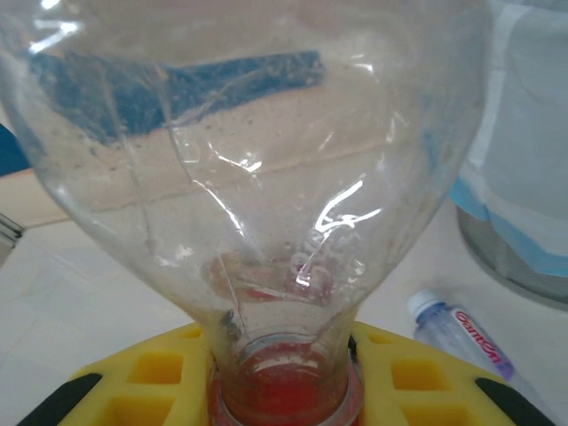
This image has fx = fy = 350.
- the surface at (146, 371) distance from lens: 67 mm
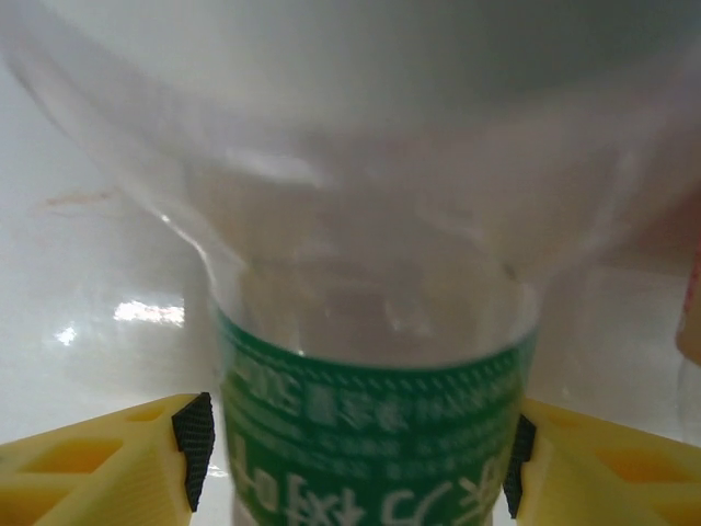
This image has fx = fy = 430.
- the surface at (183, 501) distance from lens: 80 mm
